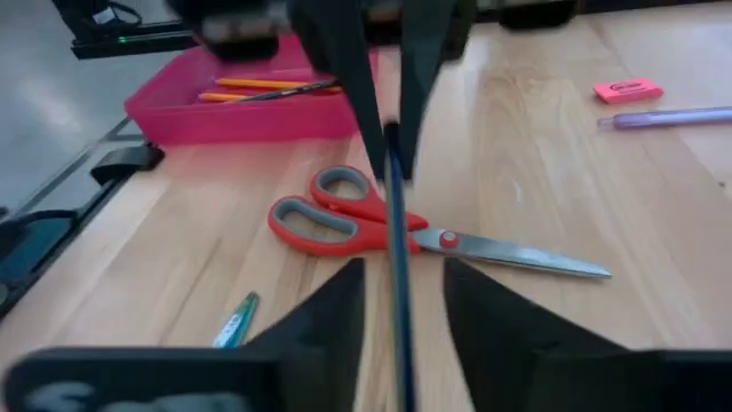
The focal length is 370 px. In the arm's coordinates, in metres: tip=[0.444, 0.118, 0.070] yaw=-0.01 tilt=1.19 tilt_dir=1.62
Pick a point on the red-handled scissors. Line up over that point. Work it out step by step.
Red-handled scissors: pixel (355, 216)
Going straight down, the gripper lands at: (418, 380)
Offset right in the image: about -0.029 m
Offset up in the image: about 0.099 m
Image right, in the arm's axes = (cos(yaw), sin(yaw)) = (cos(-0.01), sin(-0.01)) = (1.000, -0.010)
Image up, in the arm's axes = (-sin(yaw), cos(yaw)) = (0.010, 1.000)
Move = offset right * image right + offset up * image up = -0.029 * (1.000, -0.010) + 0.099 * (0.010, 1.000) = (-0.028, 0.099) m
Target = tip + move = (0.444, 0.118) + (-0.028, 0.099) = (0.416, 0.217) m
Distance to move = sqrt((-0.028)^2 + 0.099^2) = 0.103 m
Lined up already (within 0.02 m)? 0.103 >= 0.02, so no
